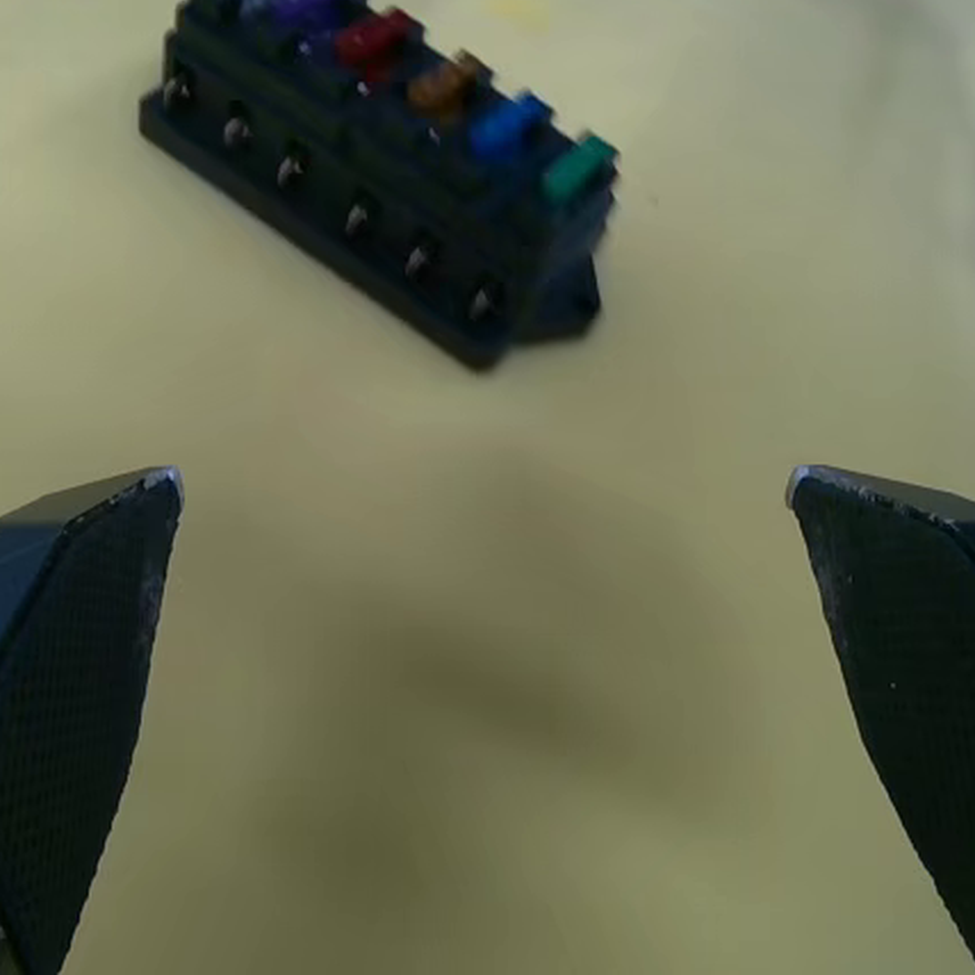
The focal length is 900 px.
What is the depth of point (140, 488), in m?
0.091
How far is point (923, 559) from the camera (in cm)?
7.7
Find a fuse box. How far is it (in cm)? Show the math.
Location: (370, 169)
Edge pixels: (175, 15), (597, 293)
Size in pixels = sqrt((597 - 175)**2 + (293 - 15)**2) = 505 px
True size ~ 10.8 cm
Distance from the camera = focal length * true size / size in pixels = 900 * 10.8 / 505 = 19.2 cm
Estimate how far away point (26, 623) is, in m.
0.064
